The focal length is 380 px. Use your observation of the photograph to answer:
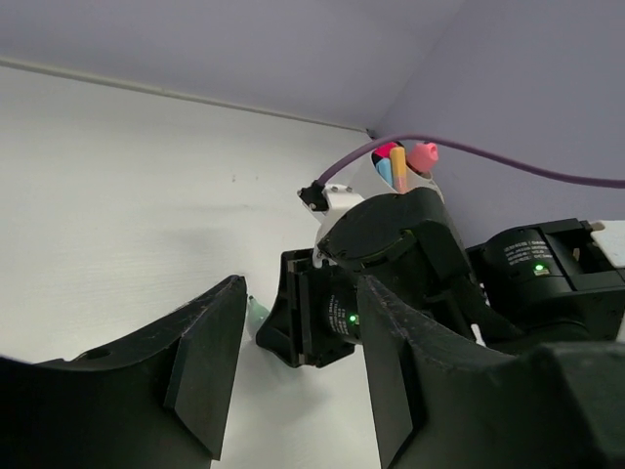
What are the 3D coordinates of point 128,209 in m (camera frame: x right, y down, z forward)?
(-0.205, -0.033, 0.417)

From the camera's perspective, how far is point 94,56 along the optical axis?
1.801 ft

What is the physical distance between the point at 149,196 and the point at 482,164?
2.166 ft

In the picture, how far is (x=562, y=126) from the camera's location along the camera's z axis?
687mm

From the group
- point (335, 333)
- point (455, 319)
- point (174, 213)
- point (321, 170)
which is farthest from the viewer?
point (321, 170)

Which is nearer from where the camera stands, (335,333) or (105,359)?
(105,359)

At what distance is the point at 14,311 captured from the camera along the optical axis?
0.29 meters

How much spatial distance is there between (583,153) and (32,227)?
811 millimetres

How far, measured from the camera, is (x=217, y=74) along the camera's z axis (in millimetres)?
665

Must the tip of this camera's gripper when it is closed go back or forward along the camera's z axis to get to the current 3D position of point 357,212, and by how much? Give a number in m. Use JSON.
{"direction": "forward", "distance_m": 0.087}

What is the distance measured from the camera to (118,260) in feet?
1.22

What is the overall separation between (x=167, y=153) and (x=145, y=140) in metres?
0.03

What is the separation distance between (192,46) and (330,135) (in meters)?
0.33

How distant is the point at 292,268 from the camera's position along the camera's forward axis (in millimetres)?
305

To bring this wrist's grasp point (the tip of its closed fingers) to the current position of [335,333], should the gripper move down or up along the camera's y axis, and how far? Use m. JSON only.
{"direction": "down", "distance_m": 0.058}

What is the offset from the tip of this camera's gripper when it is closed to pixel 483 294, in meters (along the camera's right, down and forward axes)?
(0.110, 0.017, 0.085)

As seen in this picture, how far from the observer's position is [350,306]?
0.936ft

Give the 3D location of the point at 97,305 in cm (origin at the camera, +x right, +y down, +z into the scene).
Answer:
(-19.0, 5.7, 33.1)

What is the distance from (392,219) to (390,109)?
0.83 meters

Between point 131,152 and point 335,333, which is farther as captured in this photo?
point 131,152

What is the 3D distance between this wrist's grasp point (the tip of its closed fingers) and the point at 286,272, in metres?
0.17

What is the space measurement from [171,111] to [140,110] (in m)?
0.05

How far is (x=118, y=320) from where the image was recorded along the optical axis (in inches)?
13.02

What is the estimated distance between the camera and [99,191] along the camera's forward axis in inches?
16.27

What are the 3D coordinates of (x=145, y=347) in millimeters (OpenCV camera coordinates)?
(-35, 22, 78)

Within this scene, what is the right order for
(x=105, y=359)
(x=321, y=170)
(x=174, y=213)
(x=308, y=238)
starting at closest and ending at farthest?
1. (x=105, y=359)
2. (x=174, y=213)
3. (x=308, y=238)
4. (x=321, y=170)

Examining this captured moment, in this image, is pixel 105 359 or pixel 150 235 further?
pixel 150 235
